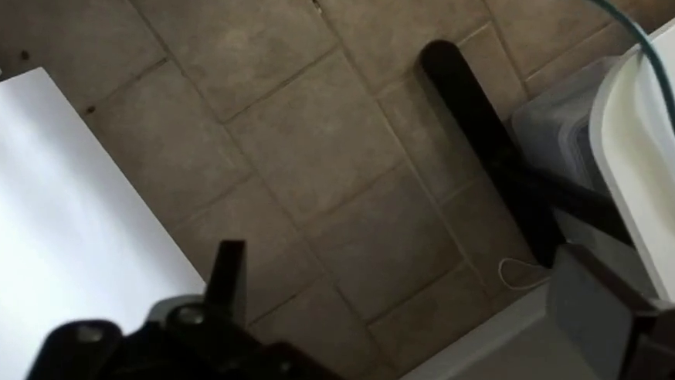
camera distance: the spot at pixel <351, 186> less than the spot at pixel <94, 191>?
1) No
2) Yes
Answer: 1
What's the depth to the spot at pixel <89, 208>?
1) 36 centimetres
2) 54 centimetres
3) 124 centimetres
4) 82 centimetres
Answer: 4
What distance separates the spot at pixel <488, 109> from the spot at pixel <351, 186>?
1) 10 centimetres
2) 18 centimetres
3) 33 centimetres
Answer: 3
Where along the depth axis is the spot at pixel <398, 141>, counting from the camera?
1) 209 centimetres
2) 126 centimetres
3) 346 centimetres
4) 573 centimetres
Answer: 2
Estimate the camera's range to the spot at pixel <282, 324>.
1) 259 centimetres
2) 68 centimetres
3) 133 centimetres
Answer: 3
